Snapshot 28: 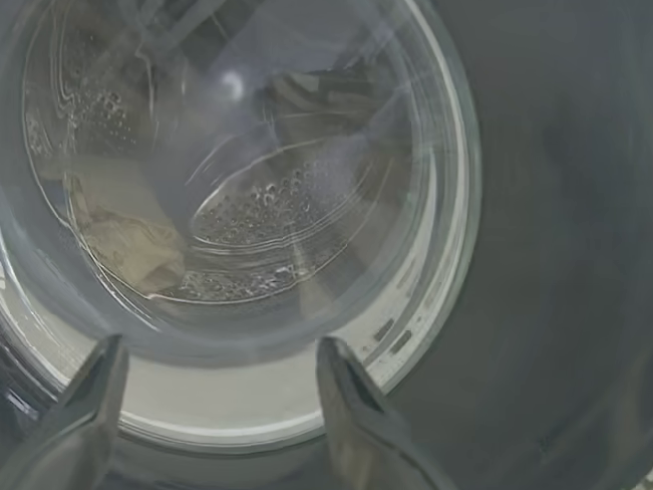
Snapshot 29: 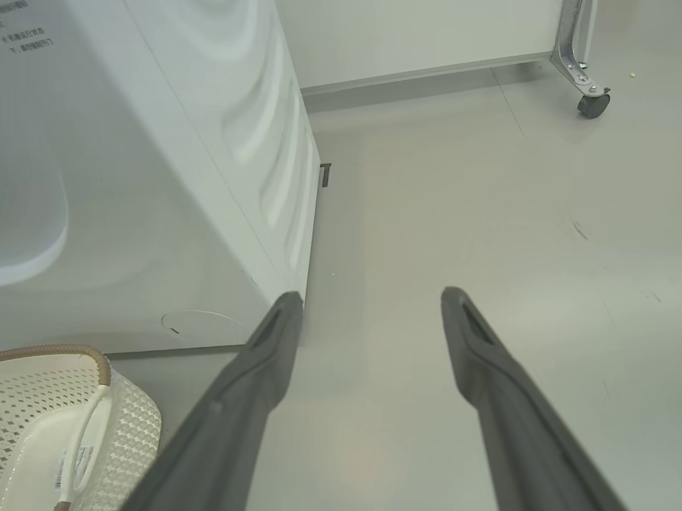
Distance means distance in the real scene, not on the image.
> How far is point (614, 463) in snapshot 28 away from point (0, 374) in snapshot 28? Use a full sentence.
Point (0, 374) in snapshot 28 lies at a distance from point (614, 463) in snapshot 28 of about 35.3 centimeters.
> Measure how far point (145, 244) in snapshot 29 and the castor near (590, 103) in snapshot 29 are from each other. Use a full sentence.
Measured point to point, point (145, 244) in snapshot 29 and the castor near (590, 103) in snapshot 29 are 84.7 centimeters apart.
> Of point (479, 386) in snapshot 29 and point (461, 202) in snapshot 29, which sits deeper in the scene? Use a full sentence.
Looking at point (479, 386) in snapshot 29 and point (461, 202) in snapshot 29, the one further back is point (461, 202) in snapshot 29.
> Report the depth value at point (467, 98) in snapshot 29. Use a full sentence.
The distance from the camera to point (467, 98) in snapshot 29 is 84.7 centimeters.
